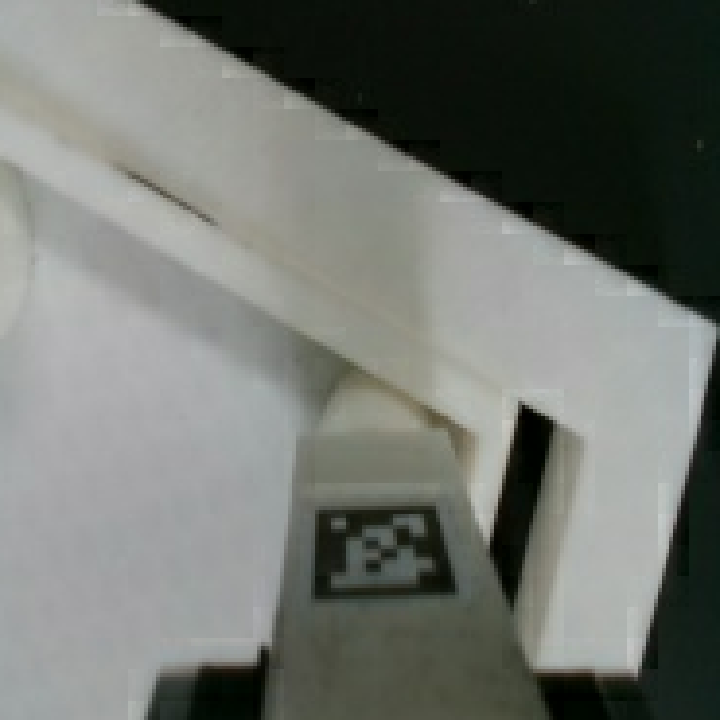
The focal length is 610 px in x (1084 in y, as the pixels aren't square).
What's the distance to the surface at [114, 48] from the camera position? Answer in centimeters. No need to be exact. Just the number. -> 13
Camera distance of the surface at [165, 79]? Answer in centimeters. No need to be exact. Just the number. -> 13
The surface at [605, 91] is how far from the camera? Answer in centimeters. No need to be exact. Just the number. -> 15
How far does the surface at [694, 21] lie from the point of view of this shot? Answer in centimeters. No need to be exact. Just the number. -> 14
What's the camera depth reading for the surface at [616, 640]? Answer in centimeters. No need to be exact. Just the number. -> 13
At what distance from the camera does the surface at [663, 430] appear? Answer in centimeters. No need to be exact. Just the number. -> 12
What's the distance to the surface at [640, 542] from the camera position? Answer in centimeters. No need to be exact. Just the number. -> 12
